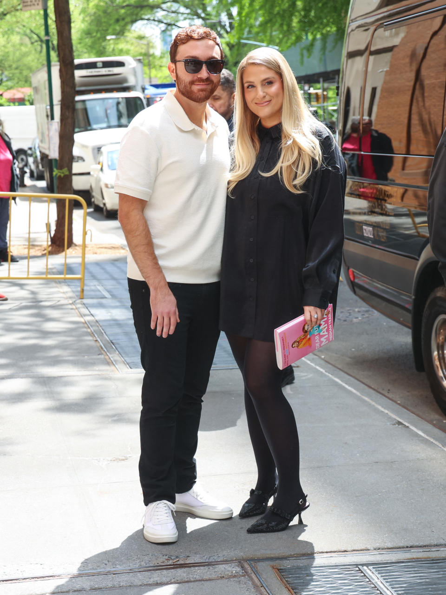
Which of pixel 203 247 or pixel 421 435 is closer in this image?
pixel 203 247

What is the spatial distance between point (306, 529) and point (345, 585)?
48cm

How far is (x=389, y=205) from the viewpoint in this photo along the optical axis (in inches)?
219

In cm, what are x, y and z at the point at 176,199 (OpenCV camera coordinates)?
(-19, -39, 313)

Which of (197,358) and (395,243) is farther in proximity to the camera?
(395,243)

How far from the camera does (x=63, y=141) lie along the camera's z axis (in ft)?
38.5

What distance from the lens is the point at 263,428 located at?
3260 millimetres

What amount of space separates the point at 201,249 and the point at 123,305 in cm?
475

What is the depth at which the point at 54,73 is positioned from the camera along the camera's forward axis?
70.1 feet

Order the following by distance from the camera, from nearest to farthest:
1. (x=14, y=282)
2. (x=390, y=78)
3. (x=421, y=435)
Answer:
(x=421, y=435)
(x=390, y=78)
(x=14, y=282)

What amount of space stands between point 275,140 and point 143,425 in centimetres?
129

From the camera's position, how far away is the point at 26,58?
54188mm

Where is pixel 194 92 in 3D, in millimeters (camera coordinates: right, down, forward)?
(-112, -814, 3139)

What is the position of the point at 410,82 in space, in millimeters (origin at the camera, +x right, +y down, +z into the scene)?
(1233, -1411, 5191)

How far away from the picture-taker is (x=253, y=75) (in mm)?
3105

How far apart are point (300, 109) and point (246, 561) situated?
1.78 metres

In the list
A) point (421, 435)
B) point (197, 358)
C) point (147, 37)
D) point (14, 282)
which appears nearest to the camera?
point (197, 358)

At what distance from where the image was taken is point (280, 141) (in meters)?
3.17

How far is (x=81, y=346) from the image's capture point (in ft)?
20.8

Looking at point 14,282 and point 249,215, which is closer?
point 249,215

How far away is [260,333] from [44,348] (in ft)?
11.3

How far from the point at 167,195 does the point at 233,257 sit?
367 millimetres

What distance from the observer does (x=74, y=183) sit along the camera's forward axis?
21.1 m
